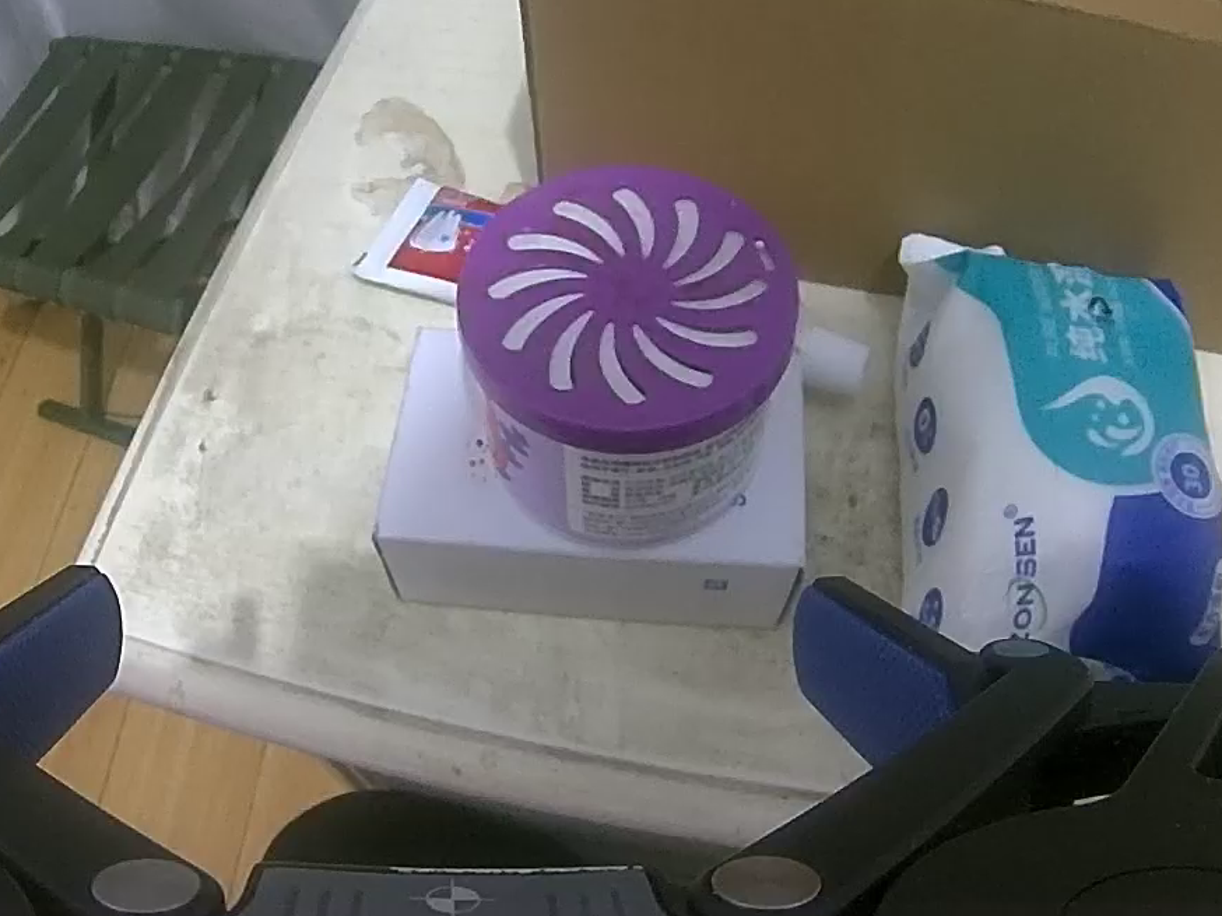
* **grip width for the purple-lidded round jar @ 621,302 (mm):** 66
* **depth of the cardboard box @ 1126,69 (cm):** 25.0
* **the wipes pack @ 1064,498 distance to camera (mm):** 211
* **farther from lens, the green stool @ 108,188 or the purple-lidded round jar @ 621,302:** green stool
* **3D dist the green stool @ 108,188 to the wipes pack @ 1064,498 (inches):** 27.8
